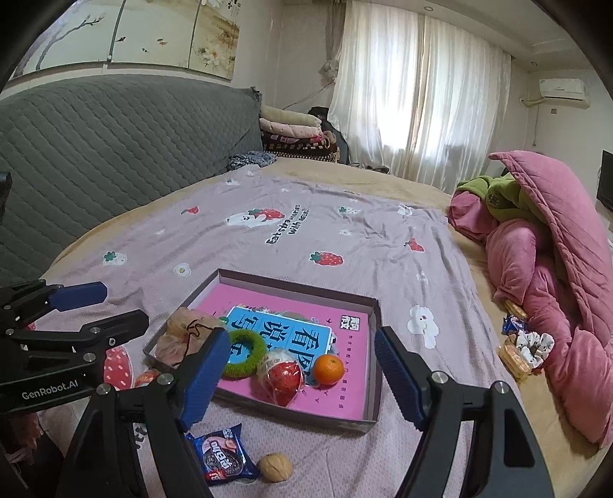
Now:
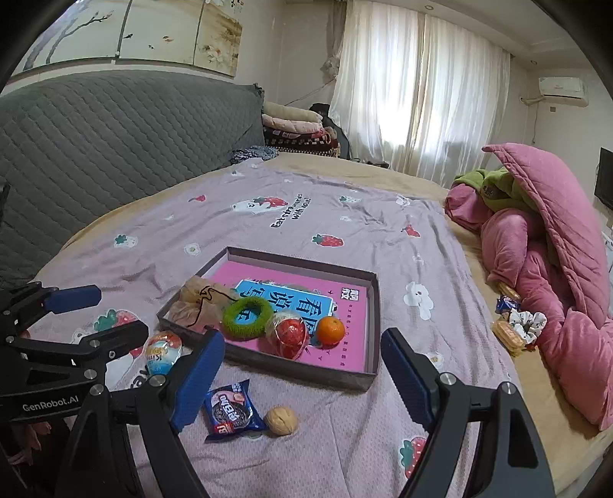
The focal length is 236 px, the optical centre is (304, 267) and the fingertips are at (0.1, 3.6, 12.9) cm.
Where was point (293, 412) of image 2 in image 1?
[288, 458]
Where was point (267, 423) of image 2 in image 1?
[261, 471]
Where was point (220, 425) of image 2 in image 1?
[212, 472]
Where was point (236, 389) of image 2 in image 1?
[228, 436]
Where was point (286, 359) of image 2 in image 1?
[279, 406]
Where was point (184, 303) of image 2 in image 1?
[170, 338]
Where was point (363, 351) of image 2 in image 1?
[364, 390]
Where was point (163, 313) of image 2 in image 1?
[150, 348]
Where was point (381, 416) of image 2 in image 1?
[380, 459]
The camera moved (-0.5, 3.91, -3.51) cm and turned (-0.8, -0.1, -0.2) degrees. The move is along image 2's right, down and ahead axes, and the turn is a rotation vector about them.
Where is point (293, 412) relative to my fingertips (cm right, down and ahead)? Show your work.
Same point in image 1: (288, 458)
Lens distortion: too large to triangulate
Depth: about 22.2 cm
Right of the camera: about -1.2 cm
Down from the camera: about 15.7 cm
Offset = (right, down, depth) - fingertips = (-1.2, 15.7, 22.2) - (0.1, 3.6, 12.9) = (-1.3, 12.1, 9.3) cm
If I closed now, would that point be between the fingertips? no
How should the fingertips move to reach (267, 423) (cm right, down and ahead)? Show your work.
Same point in image 1: (261, 471)
Lens distortion: too large to triangulate
Depth: about 20.7 cm
Right of the camera: about -3.9 cm
Down from the camera: about 16.5 cm
Offset = (right, down, depth) - fingertips = (-3.9, 16.5, 20.7) - (0.1, 3.6, 12.9) = (-4.0, 12.9, 7.8) cm
If I closed now, would that point be between the fingertips? no
